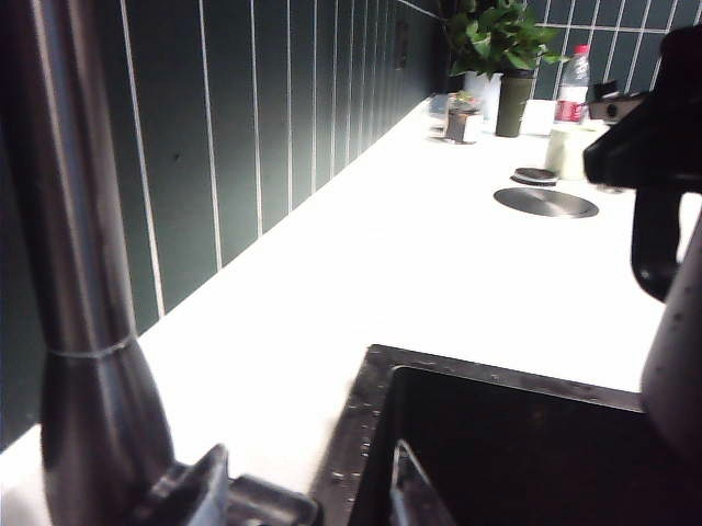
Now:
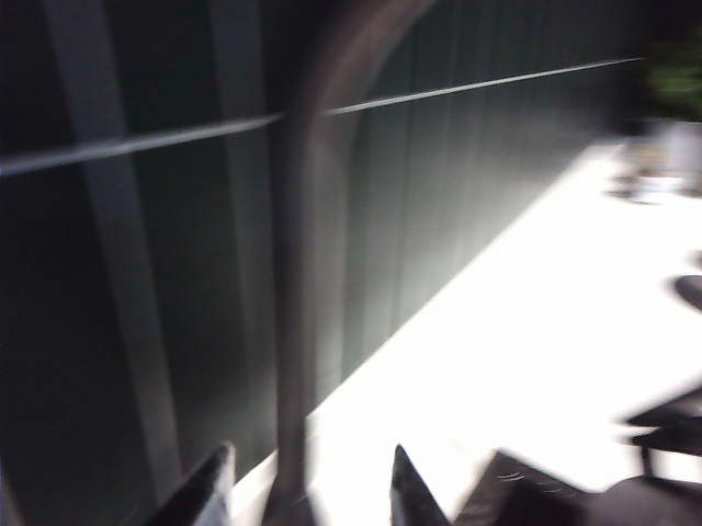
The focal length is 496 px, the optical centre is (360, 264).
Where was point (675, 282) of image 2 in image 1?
[495, 193]
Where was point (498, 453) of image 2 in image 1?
[374, 349]
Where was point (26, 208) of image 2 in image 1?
out of view
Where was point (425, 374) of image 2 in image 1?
[279, 300]
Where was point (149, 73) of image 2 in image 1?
out of view
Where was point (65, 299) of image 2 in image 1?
out of view
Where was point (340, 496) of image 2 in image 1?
[197, 437]
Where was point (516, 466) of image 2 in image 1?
[395, 356]
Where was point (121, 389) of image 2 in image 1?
out of view
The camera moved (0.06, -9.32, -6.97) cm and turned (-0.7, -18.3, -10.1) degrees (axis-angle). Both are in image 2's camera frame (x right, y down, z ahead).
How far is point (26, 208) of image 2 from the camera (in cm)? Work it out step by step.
In image 1: out of view, so can't triangulate
Estimated depth ≈ 17.3 cm
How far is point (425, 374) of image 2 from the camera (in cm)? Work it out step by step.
In image 1: (279, 300)
Lens distortion: small
Corrected for the turn = (279, 300) rotated by (0.7, 18.3, 10.1) degrees = (433, 293)
Disparity in y = 293 - 374 = -81 px
Pixels from centre = 293 - 264 = 29 px
Depth = (focal length · move down - pixels from centre · move ahead) / disparity = (496 · (-9.32) - 29 · (-6.97)) / (-81) = (-4622.72 - (-202.13)) / (-81) = -4420.59 / (-81) = 54.6 cm
